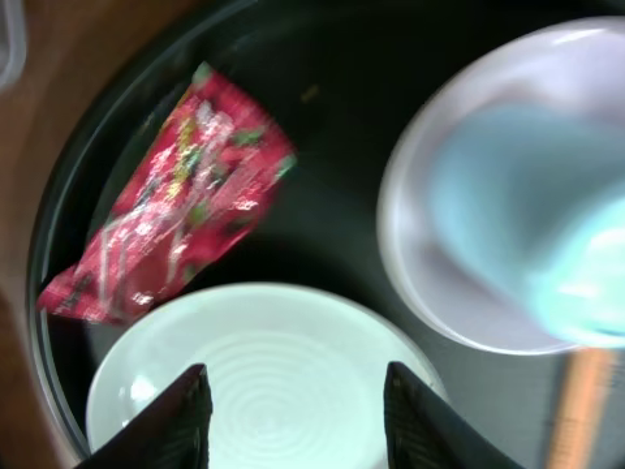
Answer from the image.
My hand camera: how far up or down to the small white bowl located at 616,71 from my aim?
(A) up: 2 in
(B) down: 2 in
A
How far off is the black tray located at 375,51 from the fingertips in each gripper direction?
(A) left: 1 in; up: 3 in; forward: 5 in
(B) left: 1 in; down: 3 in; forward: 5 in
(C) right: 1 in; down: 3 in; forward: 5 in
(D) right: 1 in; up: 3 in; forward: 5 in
D
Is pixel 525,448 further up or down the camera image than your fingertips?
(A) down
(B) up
A
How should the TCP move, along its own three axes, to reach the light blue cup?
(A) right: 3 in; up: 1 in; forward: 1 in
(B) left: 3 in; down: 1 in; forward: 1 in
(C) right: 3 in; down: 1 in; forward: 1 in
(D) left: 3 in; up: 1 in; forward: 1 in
A
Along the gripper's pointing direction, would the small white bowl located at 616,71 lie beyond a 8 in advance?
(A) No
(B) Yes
A
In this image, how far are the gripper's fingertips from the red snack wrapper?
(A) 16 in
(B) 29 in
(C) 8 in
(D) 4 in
D
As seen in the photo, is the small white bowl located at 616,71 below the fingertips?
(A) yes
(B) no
B
